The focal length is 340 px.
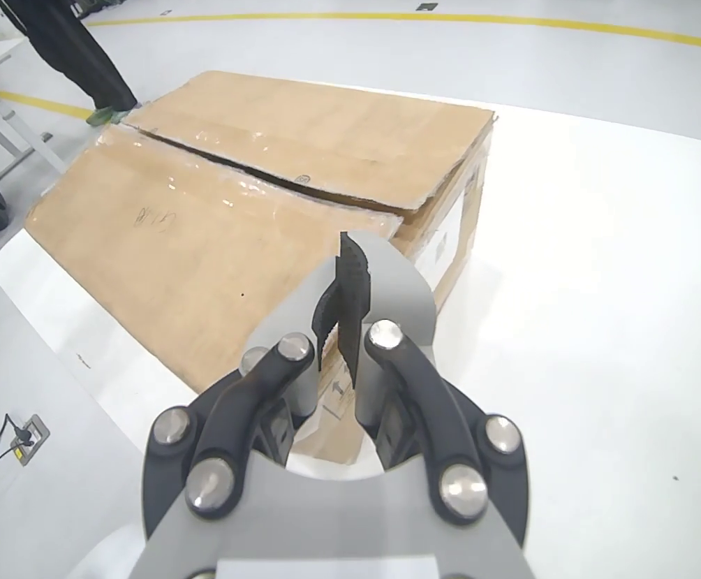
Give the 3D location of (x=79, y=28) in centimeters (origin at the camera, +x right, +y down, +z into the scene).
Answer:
(-144.3, -138.0, 152.4)

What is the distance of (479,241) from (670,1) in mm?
2518

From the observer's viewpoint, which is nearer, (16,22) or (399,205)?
(399,205)

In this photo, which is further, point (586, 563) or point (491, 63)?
point (491, 63)

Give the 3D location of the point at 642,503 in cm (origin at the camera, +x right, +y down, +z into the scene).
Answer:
(20.5, 15.1, 23.3)

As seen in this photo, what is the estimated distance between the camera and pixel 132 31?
2868 millimetres

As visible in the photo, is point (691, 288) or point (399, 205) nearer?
point (399, 205)

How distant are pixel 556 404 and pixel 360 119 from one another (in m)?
0.273

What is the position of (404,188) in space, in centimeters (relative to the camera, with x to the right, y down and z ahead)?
(3.0, -5.9, 19.4)

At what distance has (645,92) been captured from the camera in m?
1.238

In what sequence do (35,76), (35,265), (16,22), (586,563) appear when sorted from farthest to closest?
(35,76), (16,22), (35,265), (586,563)

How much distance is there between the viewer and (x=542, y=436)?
26.6cm

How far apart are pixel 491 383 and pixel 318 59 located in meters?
2.124

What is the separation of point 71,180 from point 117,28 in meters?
4.444

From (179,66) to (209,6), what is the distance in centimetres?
119.4

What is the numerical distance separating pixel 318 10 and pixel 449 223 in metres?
2.819

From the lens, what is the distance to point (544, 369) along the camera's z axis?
289 millimetres

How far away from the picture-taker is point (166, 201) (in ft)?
0.755

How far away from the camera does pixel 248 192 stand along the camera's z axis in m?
0.218

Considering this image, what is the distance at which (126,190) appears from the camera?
0.246 meters

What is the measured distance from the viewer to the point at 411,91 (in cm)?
150.7

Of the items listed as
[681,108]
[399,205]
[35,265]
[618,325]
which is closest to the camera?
[399,205]

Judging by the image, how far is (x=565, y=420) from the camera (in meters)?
0.268
